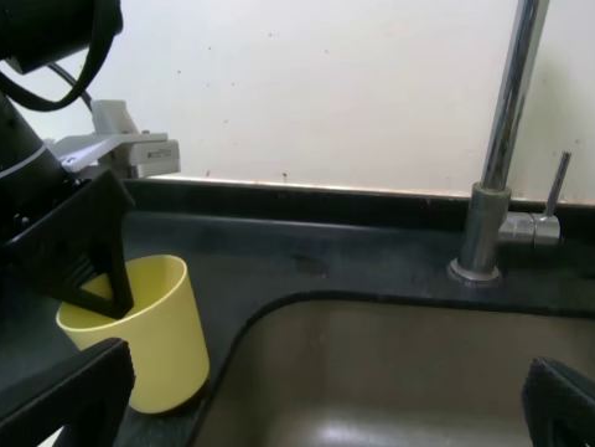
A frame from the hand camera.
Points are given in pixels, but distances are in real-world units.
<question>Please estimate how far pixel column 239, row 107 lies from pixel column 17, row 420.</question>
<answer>0.467 m</answer>
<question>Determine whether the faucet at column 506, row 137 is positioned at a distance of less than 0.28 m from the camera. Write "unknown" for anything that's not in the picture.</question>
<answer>no</answer>
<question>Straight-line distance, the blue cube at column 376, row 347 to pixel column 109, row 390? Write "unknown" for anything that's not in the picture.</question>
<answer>unknown</answer>
